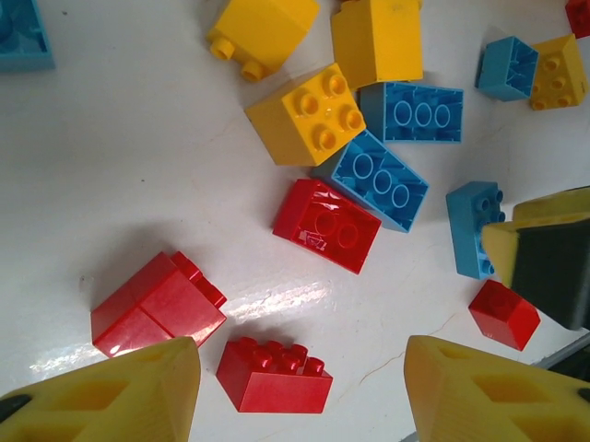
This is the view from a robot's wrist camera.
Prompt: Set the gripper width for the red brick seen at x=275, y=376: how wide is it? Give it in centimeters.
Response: 3.4 cm

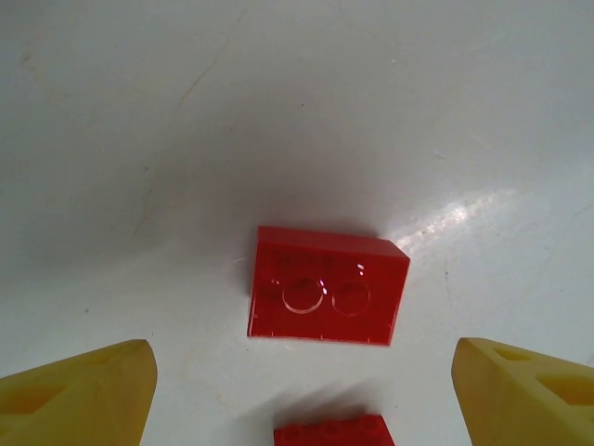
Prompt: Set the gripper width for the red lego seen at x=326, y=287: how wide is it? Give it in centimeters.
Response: 4.8 cm

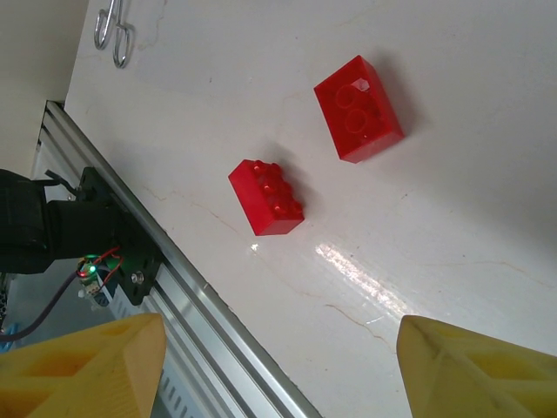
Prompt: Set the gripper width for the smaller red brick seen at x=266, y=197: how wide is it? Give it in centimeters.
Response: 3.6 cm

